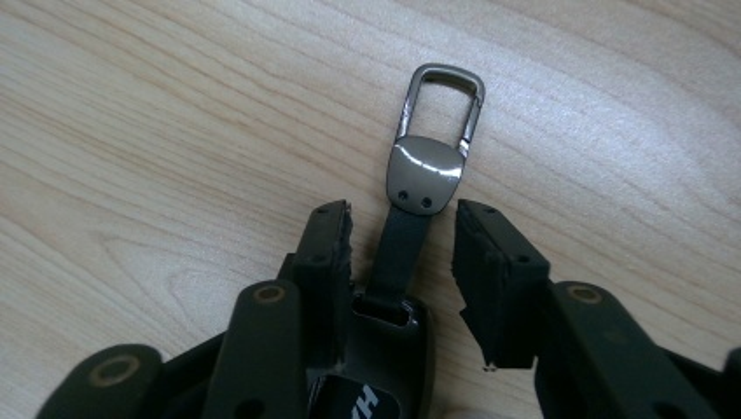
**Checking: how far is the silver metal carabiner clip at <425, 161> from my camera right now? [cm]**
10.5 cm

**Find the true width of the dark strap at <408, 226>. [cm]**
1.0 cm

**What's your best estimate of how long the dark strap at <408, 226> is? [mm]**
24 mm

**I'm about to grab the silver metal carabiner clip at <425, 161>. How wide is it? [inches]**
0.9 in

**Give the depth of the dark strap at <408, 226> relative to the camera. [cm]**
9.5 cm

